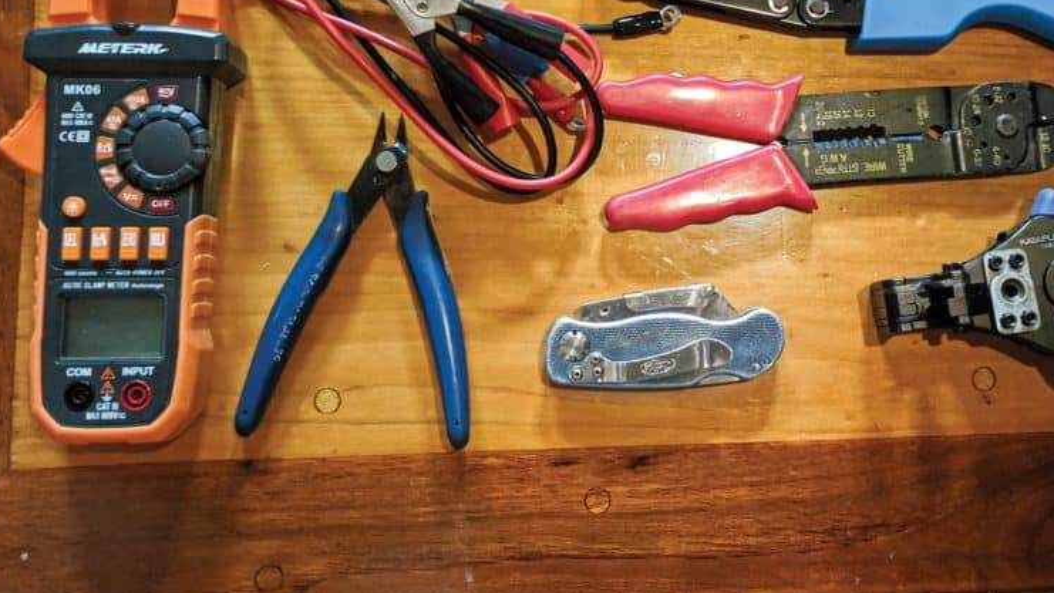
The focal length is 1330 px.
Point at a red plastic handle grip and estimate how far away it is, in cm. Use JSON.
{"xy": [713, 192], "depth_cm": 51.0}
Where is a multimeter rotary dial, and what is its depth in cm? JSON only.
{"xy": [162, 148], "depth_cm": 47.6}
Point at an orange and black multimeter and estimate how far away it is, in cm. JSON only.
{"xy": [125, 172], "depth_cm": 47.5}
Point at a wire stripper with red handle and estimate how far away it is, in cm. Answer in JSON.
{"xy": [834, 140], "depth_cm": 51.9}
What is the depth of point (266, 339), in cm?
48.0
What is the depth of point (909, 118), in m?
0.52
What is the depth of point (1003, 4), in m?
0.52
